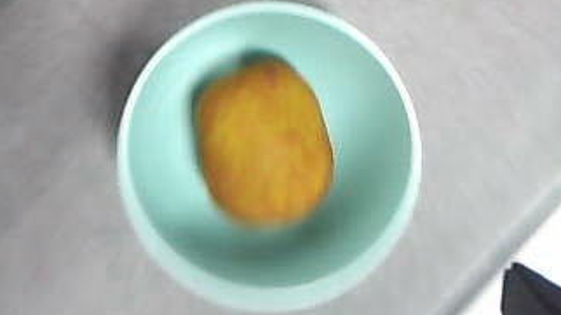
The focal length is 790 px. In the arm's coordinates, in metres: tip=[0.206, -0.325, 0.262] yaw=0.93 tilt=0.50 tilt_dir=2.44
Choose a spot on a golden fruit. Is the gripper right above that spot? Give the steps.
Golden fruit: pixel (265, 141)
Spot straight below the gripper: (218, 240)
Offset right in the image ≈ 0.020 m
Offset up in the image ≈ 0.041 m
Image right, in the arm's axes = (cos(yaw), sin(yaw)) = (cos(0.93), sin(0.93)) = (0.598, 0.802)
Image up, in the arm's axes = (-sin(yaw), cos(yaw)) = (-0.802, 0.598)
Move = offset right · image right + offset up · image up = 0.020 · (0.598, 0.802) + 0.041 · (-0.802, 0.598) = (-0.021, 0.041) m
Target = tip + move = (0.206, -0.325) + (-0.021, 0.041) = (0.185, -0.284) m
Distance to move = √((-0.021)² + 0.041²) = 0.046 m
Lined up (within 0.02 m)? 0.046 ≥ 0.02, so no
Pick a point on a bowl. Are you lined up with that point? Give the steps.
Bowl: pixel (157, 206)
Spot straight below the gripper: (218, 240)
Offset right in the image ≈ -0.025 m
Offset up in the image ≈ 0.015 m
Image right, in the arm's axes = (cos(yaw), sin(yaw)) = (cos(0.93), sin(0.93)) = (0.598, 0.802)
Image up, in the arm's axes = (-sin(yaw), cos(yaw)) = (-0.802, 0.598)
Move = offset right · image right + offset up · image up = -0.025 · (0.598, 0.802) + 0.015 · (-0.802, 0.598) = (-0.027, -0.011) m
Target = tip + move = (0.206, -0.325) + (-0.027, -0.011) = (0.179, -0.336) m
Distance to move = √((-0.027)² + (-0.011)²) = 0.029 m
Lined up (within 0.02 m)? 0.029 ≥ 0.02, so no
